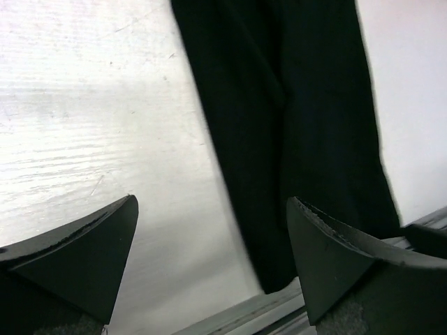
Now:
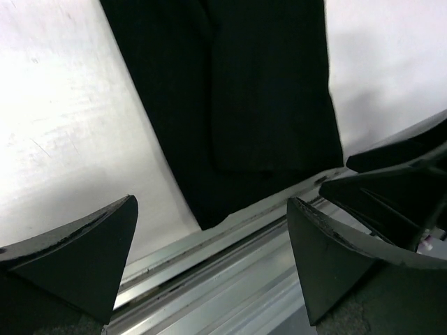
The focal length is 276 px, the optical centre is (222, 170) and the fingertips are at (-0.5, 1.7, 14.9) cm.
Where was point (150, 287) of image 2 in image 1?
out of view
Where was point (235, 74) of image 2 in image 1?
[301, 137]
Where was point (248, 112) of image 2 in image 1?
[312, 173]
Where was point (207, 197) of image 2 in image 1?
[272, 257]
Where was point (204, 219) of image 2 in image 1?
[269, 281]
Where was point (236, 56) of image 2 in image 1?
[302, 122]
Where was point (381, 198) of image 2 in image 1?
out of view
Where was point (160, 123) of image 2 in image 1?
[232, 178]
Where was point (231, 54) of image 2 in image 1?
[298, 120]
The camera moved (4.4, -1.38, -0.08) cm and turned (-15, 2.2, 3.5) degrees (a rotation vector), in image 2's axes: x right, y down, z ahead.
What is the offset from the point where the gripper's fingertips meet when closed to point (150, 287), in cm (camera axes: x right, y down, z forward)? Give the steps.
Same point in image 1: out of view, so can't triangulate
Estimated depth ≈ 21.5 cm
Right of the camera = (x - centre x) * depth / focal length = (150 - 222) * 21.5 / 276 = -5.6 cm
Down from the camera = (y - centre y) * depth / focal length = (287 - 170) * 21.5 / 276 = 9.1 cm
From the fingertips = (right, down, depth) - fingertips = (-5.6, 9.1, 21.5) - (-0.5, 1.7, 14.9) = (-5.1, 7.4, 6.6) cm
Between the fingers? no
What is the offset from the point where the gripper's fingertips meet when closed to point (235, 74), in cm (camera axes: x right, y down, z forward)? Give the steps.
Same point in image 1: (301, 137)
Lens distortion: small
With the camera's turn undone = (301, 137) rotated by (15, -2.2, -3.5) degrees = (290, 55)
Disparity in x = 290 - 235 = 55 px
Pixels from centre = 290 - 222 = 68 px
Depth = (focal length * move right - pixels from centre * move ahead) / disparity = (276 * 4.4 - 68 * (-0.08)) / 55 = (1214.4 - (-5.44)) / 55 = 1219.84 / 55 = 22.2 cm
Right of the camera = (x - centre x) * depth / focal length = (235 - 222) * 22.2 / 276 = 1.0 cm
Down from the camera = (y - centre y) * depth / focal length = (74 - 170) * 22.2 / 276 = -7.7 cm
From the fingertips = (right, down, depth) - fingertips = (1.0, -7.7, 22.2) - (-0.5, 1.7, 14.9) = (1.5, -9.4, 7.3) cm
Between the fingers? no
